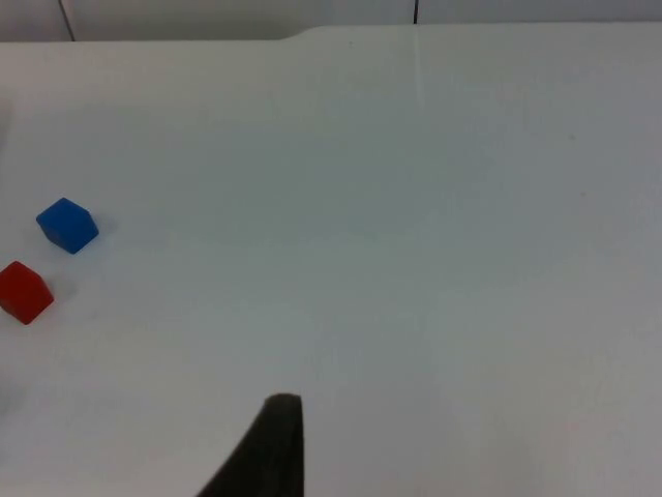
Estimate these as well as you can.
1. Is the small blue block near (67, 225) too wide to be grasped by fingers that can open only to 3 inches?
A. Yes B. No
B
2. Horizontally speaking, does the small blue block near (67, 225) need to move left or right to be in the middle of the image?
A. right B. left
A
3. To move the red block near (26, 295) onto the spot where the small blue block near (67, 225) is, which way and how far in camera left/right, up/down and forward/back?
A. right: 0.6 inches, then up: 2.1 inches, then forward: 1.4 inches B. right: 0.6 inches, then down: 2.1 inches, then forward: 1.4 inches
A
